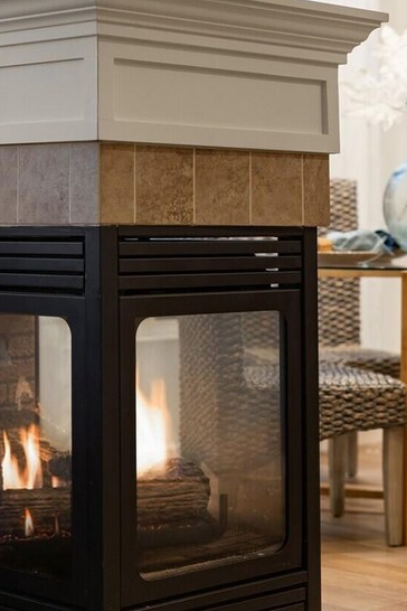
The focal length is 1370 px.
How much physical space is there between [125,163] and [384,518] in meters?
1.95

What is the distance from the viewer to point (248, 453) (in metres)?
2.58

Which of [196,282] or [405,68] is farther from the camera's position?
[405,68]

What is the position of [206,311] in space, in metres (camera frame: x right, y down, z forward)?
(0.01, 0.01, 2.48)

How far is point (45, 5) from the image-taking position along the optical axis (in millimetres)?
2281

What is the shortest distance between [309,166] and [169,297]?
1.46 feet

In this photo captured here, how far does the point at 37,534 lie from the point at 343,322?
226cm

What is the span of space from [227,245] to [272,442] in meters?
0.39

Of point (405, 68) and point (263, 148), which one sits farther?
point (405, 68)

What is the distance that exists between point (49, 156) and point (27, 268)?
21 centimetres

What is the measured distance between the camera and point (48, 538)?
8.11 ft

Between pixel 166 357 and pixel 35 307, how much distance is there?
25 centimetres

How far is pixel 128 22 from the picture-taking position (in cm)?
228

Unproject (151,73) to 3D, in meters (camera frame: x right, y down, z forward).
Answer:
(-0.09, -0.40, 2.35)

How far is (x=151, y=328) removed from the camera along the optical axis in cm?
243

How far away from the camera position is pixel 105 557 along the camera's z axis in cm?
235

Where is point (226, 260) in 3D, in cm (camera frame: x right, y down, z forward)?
(4, -8, 251)

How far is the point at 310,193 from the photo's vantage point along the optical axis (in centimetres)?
267

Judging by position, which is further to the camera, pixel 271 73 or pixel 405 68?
pixel 405 68

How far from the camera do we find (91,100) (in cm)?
227

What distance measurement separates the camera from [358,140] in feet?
18.7
